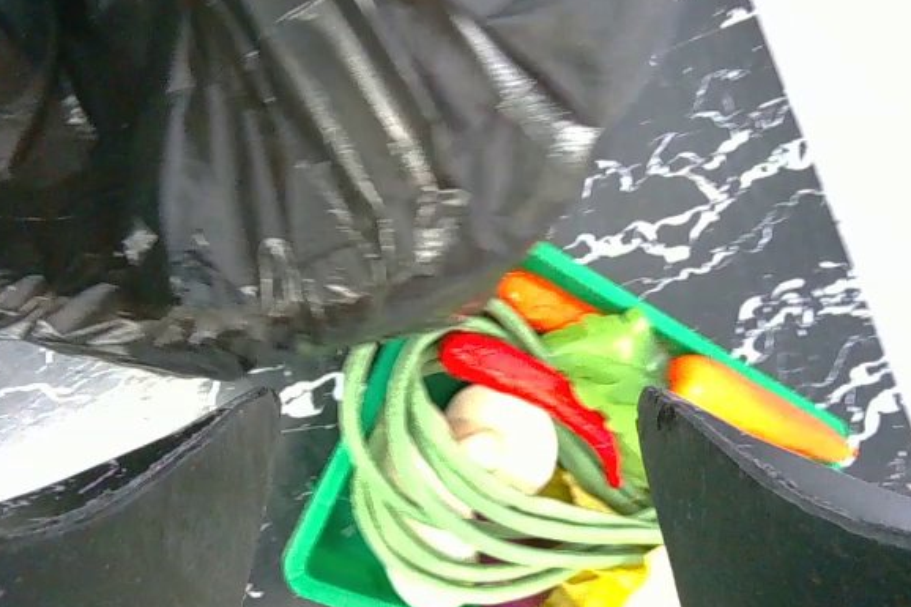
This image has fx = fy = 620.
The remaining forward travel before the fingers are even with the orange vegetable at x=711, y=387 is 15.6 cm.
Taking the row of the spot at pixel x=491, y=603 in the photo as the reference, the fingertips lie above it.
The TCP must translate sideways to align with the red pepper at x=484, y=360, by 1.3 cm right.
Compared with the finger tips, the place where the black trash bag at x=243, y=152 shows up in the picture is higher.
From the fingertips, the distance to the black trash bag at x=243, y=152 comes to 7.5 cm.
